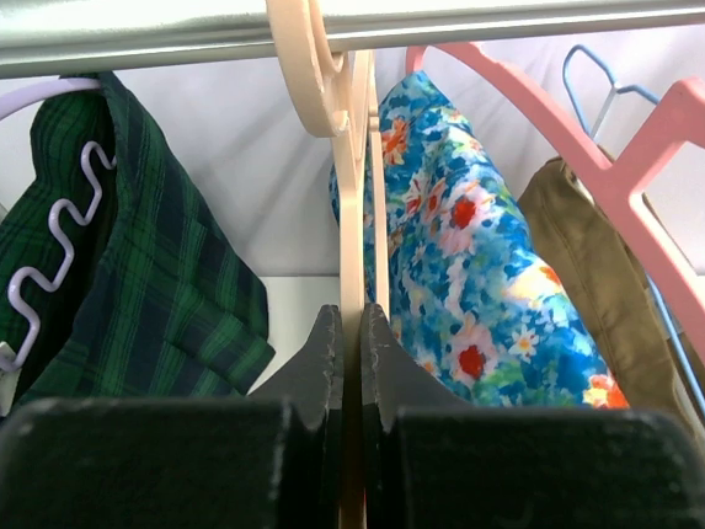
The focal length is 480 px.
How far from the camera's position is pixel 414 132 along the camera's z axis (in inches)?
14.15

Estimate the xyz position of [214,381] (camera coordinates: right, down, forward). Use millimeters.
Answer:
(-137, 116, 481)

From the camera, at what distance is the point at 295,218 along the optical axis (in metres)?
0.593

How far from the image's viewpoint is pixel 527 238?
30.4 cm

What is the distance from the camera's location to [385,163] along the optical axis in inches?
15.14

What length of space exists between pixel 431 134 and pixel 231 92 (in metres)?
0.196

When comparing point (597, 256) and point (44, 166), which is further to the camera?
point (597, 256)

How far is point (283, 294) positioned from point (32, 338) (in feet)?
1.413

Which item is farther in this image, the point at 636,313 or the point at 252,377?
the point at 252,377

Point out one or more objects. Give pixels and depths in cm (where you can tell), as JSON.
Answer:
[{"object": "cream hanger", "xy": [352, 180]}, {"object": "rail", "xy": [517, 7], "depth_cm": 10.5}]

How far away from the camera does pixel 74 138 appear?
0.985 ft

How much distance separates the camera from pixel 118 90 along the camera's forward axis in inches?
12.48

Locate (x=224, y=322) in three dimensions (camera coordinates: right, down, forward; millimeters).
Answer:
(-126, 57, 475)

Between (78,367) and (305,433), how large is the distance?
0.862ft

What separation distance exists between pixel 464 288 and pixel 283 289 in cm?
40.9

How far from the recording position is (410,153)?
36.6 cm

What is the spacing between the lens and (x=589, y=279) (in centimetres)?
40.2

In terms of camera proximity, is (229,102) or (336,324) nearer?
(336,324)
